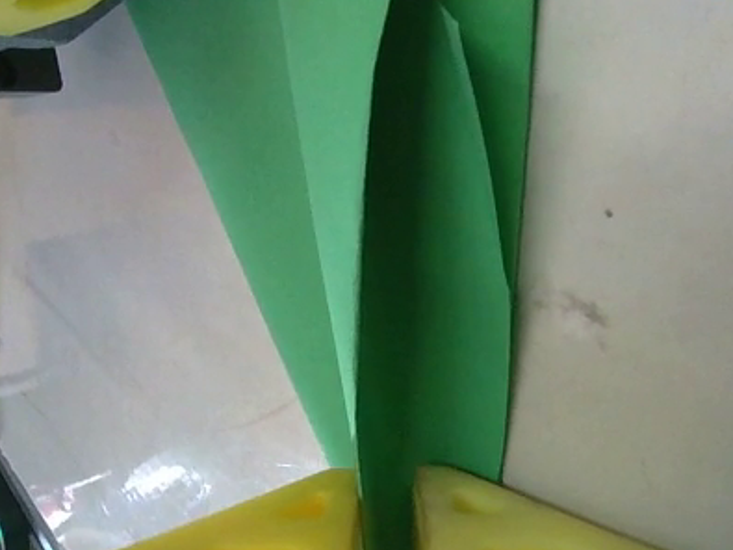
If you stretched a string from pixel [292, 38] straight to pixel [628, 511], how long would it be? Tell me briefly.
Around 2.6 inches, point to point.
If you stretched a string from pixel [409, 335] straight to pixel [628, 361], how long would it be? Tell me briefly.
Around 1.1 inches, point to point.
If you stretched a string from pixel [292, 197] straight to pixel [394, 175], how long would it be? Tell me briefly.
Around 1.1 inches, point to point.
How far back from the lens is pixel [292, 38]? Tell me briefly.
About 3.6 inches.
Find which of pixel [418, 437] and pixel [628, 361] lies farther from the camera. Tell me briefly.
Pixel [418, 437], I'd say.
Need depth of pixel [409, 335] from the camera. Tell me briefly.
The depth is 3.5 inches.
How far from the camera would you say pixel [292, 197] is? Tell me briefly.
Estimated at 4.2 inches.
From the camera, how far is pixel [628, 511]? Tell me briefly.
Close to 2.9 inches.
